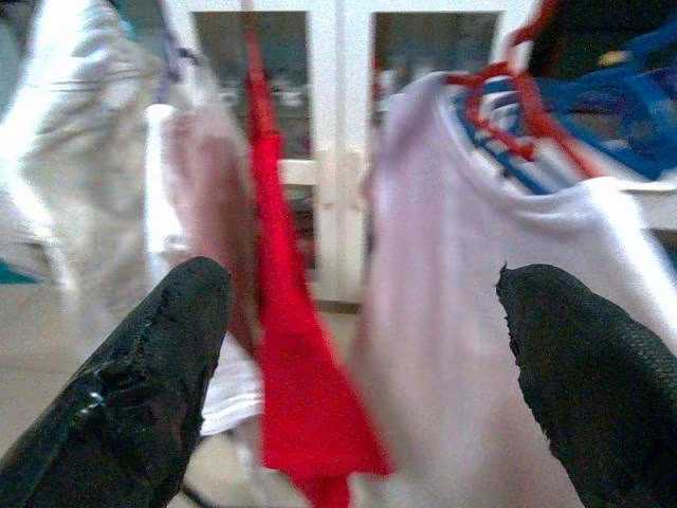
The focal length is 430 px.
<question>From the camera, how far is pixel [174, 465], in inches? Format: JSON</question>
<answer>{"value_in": 2.7}</answer>
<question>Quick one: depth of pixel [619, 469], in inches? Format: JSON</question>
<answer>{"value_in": 2.5}</answer>
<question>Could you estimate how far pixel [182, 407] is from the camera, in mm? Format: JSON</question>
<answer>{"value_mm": 69}</answer>
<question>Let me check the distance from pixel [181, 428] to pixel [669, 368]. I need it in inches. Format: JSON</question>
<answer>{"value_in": 2.9}</answer>
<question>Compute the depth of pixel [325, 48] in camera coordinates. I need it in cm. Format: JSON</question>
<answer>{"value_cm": 85.2}</answer>
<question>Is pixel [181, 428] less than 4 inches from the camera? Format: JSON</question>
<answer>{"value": true}</answer>
